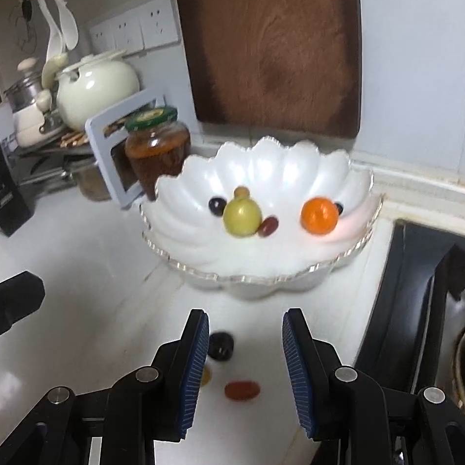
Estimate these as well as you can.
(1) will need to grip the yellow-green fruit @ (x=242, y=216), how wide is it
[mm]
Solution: Something like 47 millimeters.
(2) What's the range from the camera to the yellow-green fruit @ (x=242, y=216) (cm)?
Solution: I'd estimate 35.8 centimeters.
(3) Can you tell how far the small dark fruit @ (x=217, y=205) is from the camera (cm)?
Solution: 40.9 centimeters, roughly.
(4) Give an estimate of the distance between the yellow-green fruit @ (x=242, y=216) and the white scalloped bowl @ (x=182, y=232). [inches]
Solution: About 3.3 inches, straight-line.
